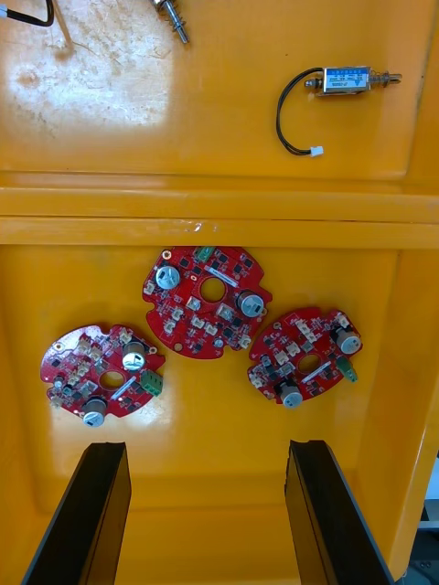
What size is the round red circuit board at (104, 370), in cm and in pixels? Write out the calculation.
Physical size ≈ 9.1 cm
Edges: (48, 391), (157, 351)
Apparent size = √((157 - 48)² + (391 - 351)²) = 116 px
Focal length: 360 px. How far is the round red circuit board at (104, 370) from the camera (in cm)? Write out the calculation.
Depth = focal length · physical size / apparent size = 360 · 9.1 / 116 = 28.2 cm
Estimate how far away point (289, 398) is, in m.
0.28
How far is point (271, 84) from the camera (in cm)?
23.0
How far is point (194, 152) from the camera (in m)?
0.24
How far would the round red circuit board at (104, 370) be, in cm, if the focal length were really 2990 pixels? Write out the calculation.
Depth = focal length · physical size / apparent size = 2990 · 9.1 / 116 = 234.6 cm
